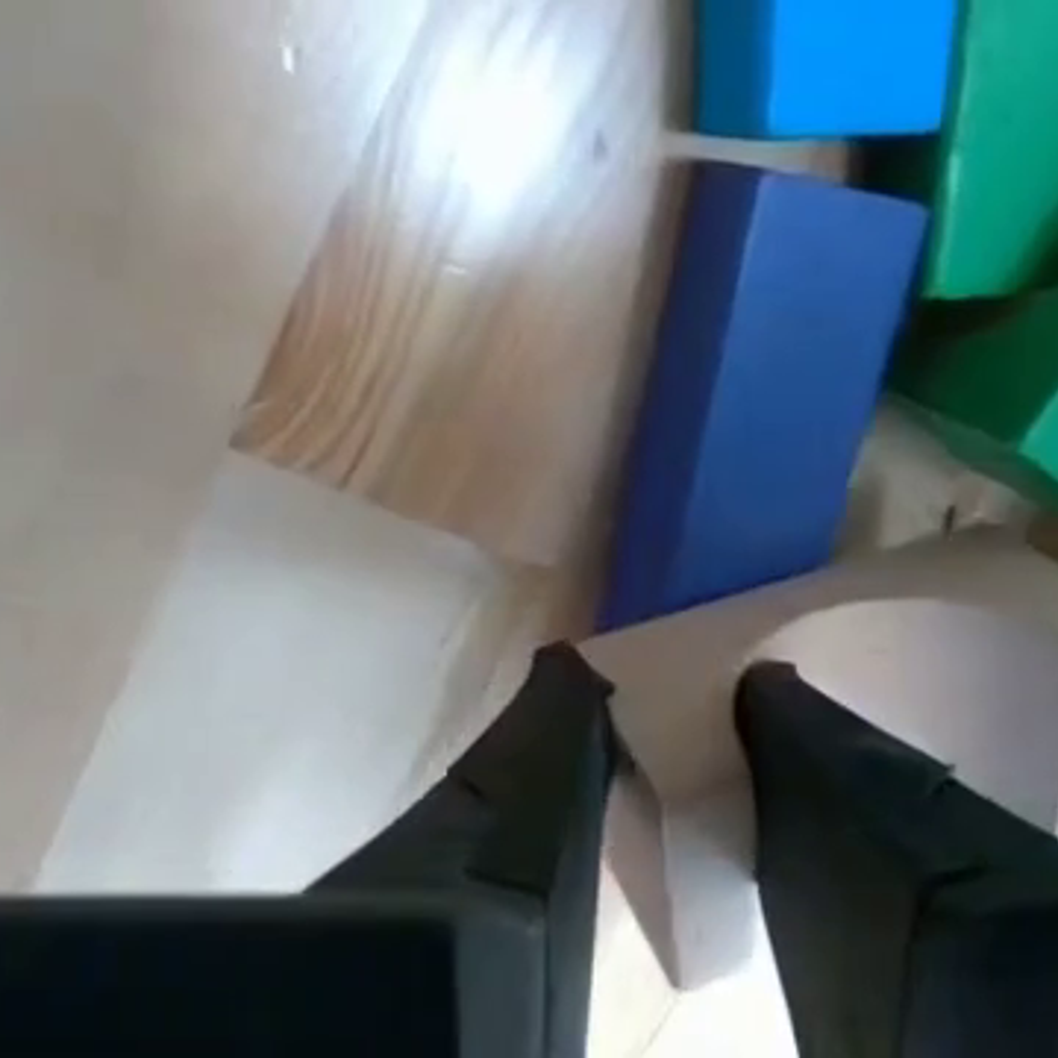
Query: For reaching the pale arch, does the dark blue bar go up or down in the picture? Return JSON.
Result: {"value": "down"}
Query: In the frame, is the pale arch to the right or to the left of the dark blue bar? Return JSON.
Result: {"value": "right"}
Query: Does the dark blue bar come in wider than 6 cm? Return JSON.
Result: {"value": false}
